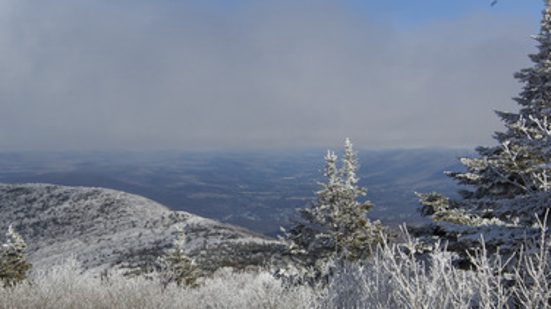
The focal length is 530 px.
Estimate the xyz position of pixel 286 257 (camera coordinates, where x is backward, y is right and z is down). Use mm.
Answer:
(-19780, 320, 3816)

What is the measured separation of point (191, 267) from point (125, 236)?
26988mm

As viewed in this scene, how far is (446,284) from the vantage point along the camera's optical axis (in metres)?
5.21

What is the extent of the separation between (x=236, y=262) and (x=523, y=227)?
3174 cm

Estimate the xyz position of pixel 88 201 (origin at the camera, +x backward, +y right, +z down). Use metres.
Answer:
(-69.58, -25.43, 6.42)

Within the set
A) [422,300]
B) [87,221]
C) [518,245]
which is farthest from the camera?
[87,221]

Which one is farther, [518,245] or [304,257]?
[304,257]

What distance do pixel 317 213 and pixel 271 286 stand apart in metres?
2.90

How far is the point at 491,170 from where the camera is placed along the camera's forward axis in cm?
1423

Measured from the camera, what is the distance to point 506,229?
8858 millimetres

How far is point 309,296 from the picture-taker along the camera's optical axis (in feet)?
36.5

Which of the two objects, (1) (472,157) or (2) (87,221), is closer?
(1) (472,157)

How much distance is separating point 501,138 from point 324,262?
683 cm

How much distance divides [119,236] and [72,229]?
11.4 meters

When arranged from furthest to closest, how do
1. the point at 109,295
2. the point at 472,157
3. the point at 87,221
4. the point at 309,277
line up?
1. the point at 87,221
2. the point at 309,277
3. the point at 472,157
4. the point at 109,295

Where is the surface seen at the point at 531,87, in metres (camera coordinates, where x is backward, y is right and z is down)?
(-13.35, 5.91, -1.56)

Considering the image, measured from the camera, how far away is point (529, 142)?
924cm

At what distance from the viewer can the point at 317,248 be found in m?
18.3

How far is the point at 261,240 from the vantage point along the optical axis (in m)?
47.7

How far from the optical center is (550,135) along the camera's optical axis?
9.18m

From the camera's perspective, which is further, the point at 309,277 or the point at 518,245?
the point at 309,277

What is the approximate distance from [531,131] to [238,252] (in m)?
34.3

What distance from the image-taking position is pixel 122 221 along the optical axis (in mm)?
59009
